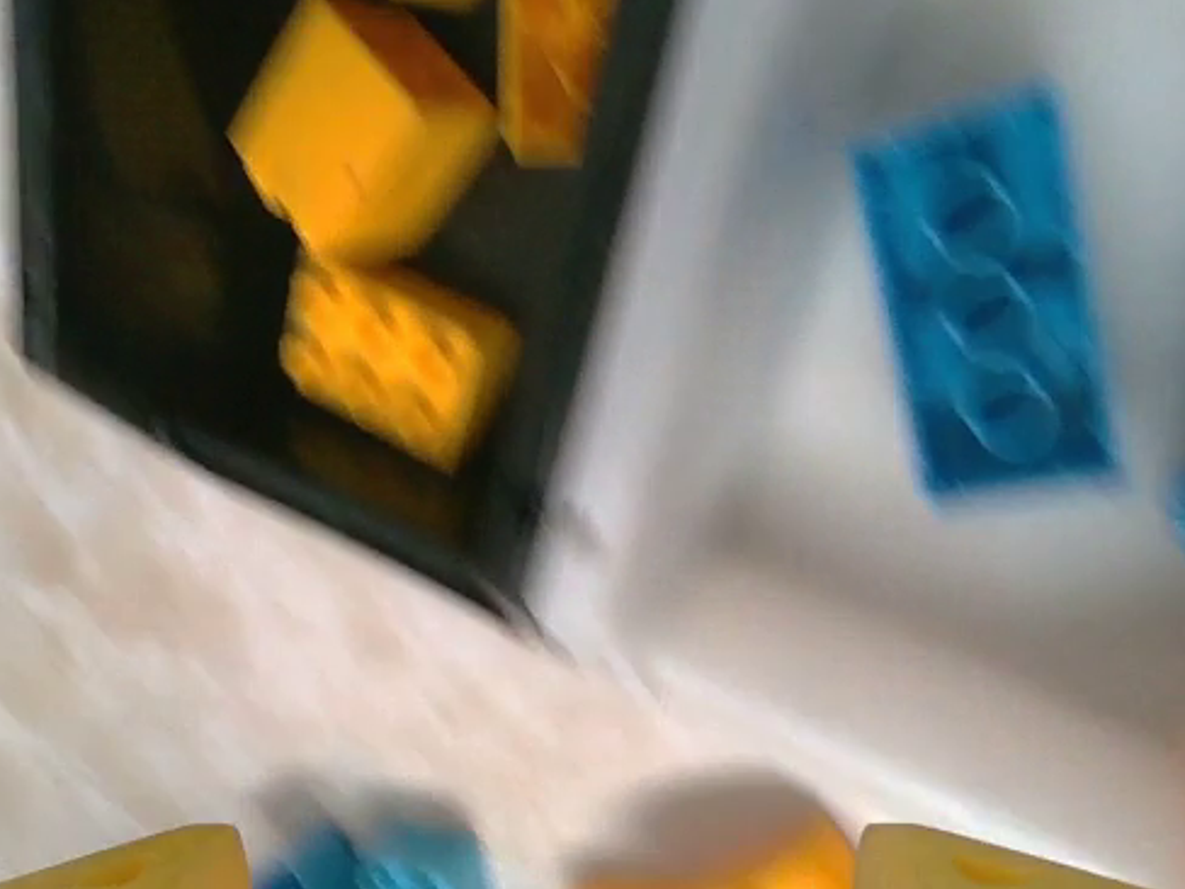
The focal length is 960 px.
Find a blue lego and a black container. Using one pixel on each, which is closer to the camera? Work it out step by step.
Blue lego: pixel (967, 202), depth ≈ 15.2 cm
Black container: pixel (159, 268), depth ≈ 20.4 cm
Compare the depths: 15.2 < 20.4
Answer: blue lego
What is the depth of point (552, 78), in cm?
18.9
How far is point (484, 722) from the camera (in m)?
0.272
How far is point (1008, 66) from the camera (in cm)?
16.3
